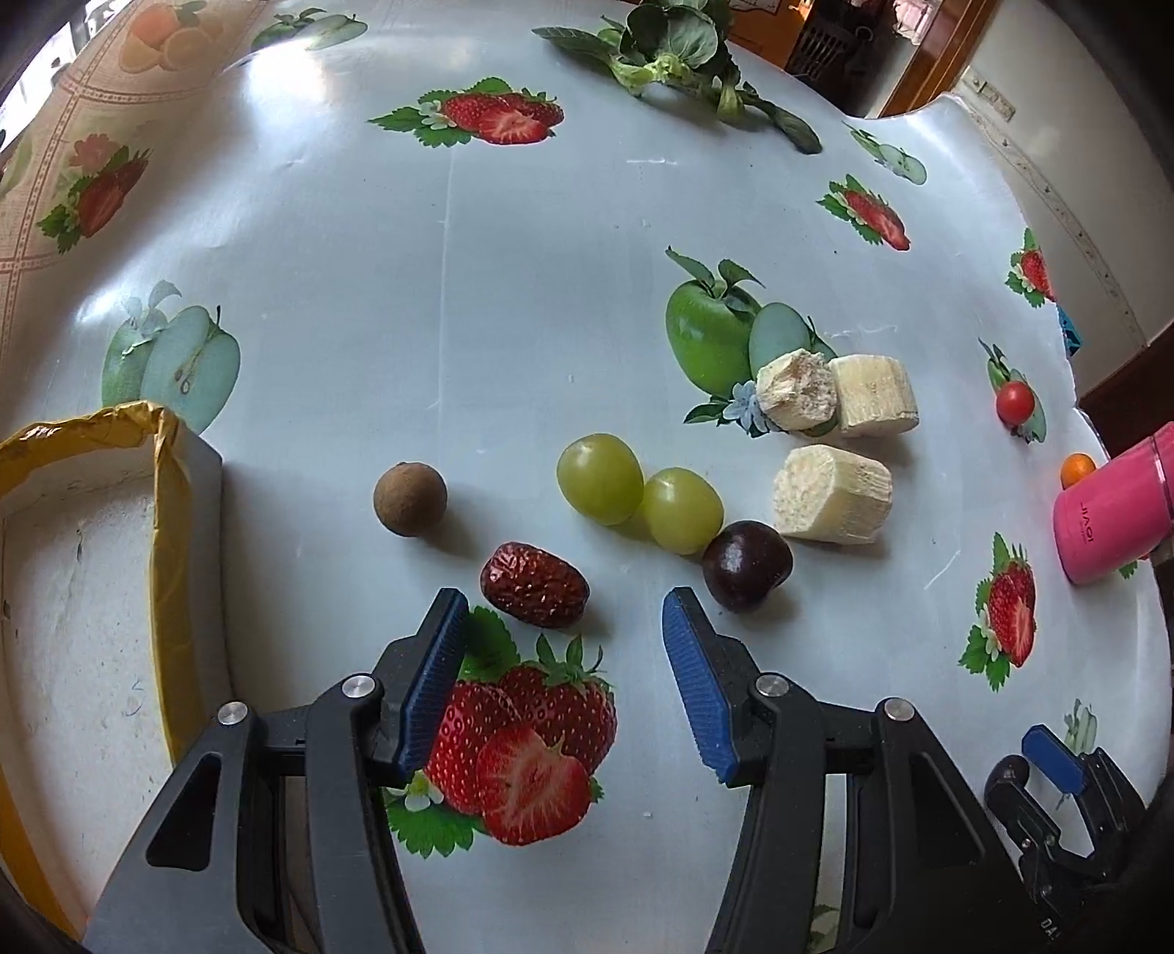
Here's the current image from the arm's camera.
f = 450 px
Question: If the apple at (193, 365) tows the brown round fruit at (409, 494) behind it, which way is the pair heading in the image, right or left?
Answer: left

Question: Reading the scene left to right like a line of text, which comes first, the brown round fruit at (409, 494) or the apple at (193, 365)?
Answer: the apple

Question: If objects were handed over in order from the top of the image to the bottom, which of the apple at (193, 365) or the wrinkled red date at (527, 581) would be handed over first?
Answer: the apple

